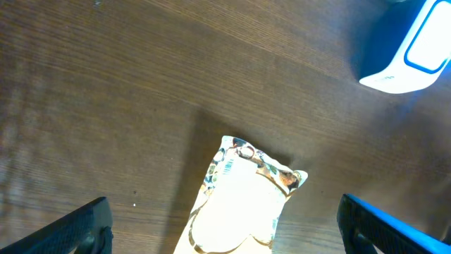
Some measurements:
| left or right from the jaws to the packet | Right. |
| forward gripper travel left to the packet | 17.0 cm. |
